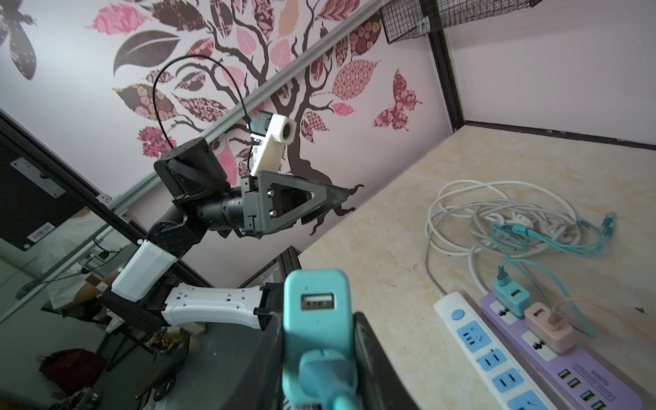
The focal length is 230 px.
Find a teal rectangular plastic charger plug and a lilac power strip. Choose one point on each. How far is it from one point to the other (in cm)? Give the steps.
Teal rectangular plastic charger plug: at (317, 313), depth ≈ 8.4 cm
Lilac power strip: at (582, 379), depth ≈ 26.6 cm
Offset across the image ≈ 34.3 cm
Depth offset = 26.6 - 8.4 = 18.2 cm
Distance = sqrt(offset across the image^2 + depth offset^2) = sqrt(34.3^2 + 18.2^2) = 38.8 cm
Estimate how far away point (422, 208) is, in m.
0.617
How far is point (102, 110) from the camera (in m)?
0.544
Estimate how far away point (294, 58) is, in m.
0.626
